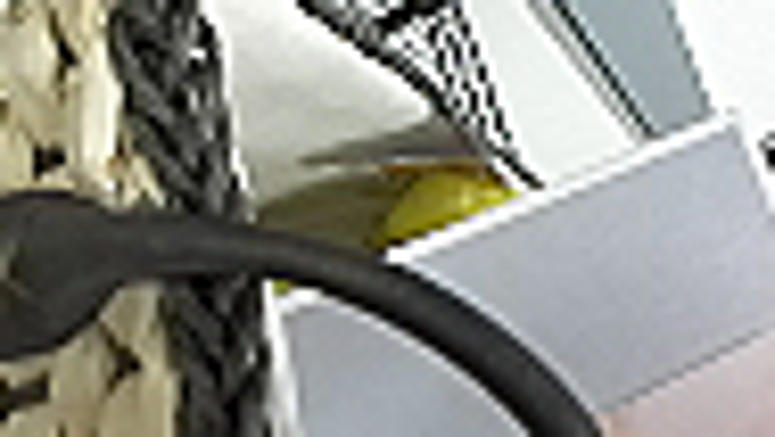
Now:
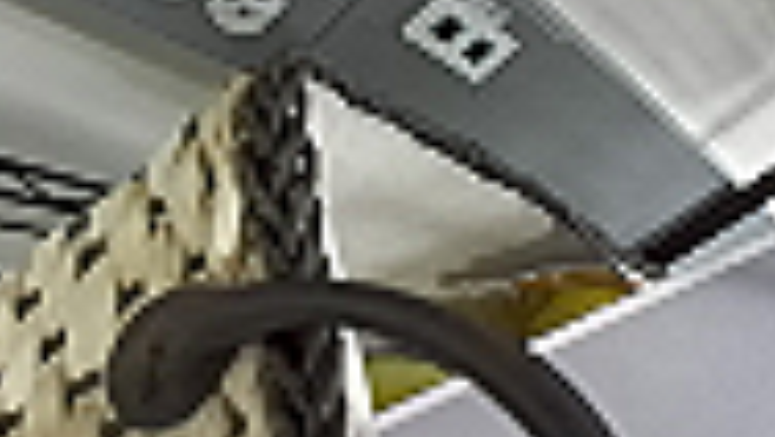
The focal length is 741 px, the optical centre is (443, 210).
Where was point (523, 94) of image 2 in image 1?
out of view
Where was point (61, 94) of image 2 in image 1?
out of view
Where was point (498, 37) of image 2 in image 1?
out of view
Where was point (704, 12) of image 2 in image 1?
out of view
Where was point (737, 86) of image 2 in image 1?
out of view
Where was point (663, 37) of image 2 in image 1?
out of view
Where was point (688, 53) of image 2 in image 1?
out of view
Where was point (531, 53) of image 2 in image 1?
out of view
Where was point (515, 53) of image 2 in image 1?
out of view
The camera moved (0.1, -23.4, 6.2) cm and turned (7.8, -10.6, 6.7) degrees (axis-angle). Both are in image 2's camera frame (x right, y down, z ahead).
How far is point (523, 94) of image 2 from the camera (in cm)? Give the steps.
Match in image 1: out of view, so can't triangulate
Estimated depth ~ 46.9 cm
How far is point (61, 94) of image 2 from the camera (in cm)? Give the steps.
Match in image 1: out of view, so can't triangulate
Estimated depth ~ 40.8 cm
